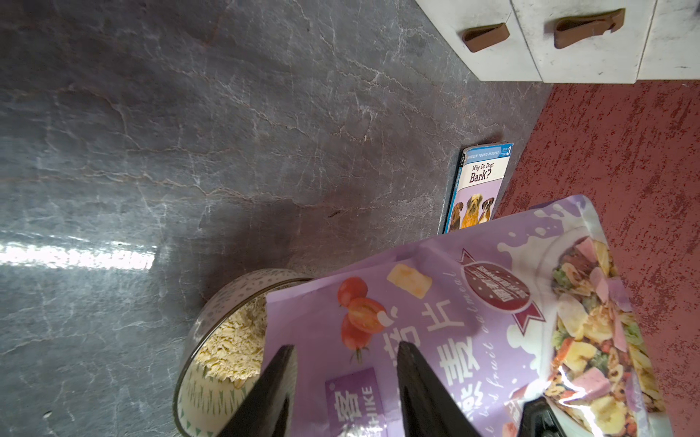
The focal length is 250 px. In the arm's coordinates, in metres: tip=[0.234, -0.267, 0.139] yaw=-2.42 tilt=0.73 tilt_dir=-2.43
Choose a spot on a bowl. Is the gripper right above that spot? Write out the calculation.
Bowl: at (227, 299)
Spot straight below the gripper: (230, 227)
Offset right in the image ≈ -0.021 m
Offset up in the image ≈ -0.019 m
Image right, in the arm's axes = (cos(yaw), sin(yaw)) = (cos(-2.42), sin(-2.42)) = (-0.751, -0.661)
Image up, in the arm's axes = (-sin(yaw), cos(yaw)) = (0.661, -0.751)
Move = offset right × image right + offset up × image up = -0.021 × (-0.751, -0.661) + (-0.019) × (0.661, -0.751) = (0.003, 0.028) m
New position = tip + move = (0.234, -0.267) + (0.003, 0.028) = (0.237, -0.239) m
Length of the move = √(0.003² + 0.028²) = 0.028 m
Lined up (within 0.02 m)? 0.028 ≥ 0.02, so no
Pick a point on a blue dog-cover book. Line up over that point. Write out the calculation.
Blue dog-cover book: at (479, 185)
Spot straight below the gripper: (230, 227)
Offset right in the image ≈ 0.412 m
Offset up in the image ≈ -0.067 m, ignoring height (the point only appears above the landing spot because of the viewpoint)
Image right, in the arm's axes = (cos(yaw), sin(yaw)) = (cos(-2.42), sin(-2.42)) = (-0.751, -0.661)
Image up, in the arm's axes = (-sin(yaw), cos(yaw)) = (0.661, -0.751)
Move = offset right × image right + offset up × image up = 0.412 × (-0.751, -0.661) + (-0.067) × (0.661, -0.751) = (-0.354, -0.222) m
New position = tip + move = (0.234, -0.267) + (-0.354, -0.222) = (-0.120, -0.489) m
Length of the move = √((-0.354)² + (-0.222)²) = 0.418 m
Lined up already (within 0.02 m)? 0.418 ≥ 0.02, so no
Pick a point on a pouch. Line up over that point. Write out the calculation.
Pouch: at (454, 321)
Spot straight below the gripper: (230, 227)
Offset right in the image ≈ 0.060 m
Offset up in the image ≈ -0.015 m
Image right, in the arm's axes = (cos(yaw), sin(yaw)) = (cos(-2.42), sin(-2.42)) = (-0.751, -0.661)
Image up, in the arm's axes = (-sin(yaw), cos(yaw)) = (0.661, -0.751)
Move = offset right × image right + offset up × image up = 0.060 × (-0.751, -0.661) + (-0.015) × (0.661, -0.751) = (-0.055, -0.028) m
New position = tip + move = (0.234, -0.267) + (-0.055, -0.028) = (0.179, -0.295) m
Length of the move = √((-0.055)² + (-0.028)²) = 0.062 m
Lined up already (within 0.02 m)? 0.062 ≥ 0.02, so no
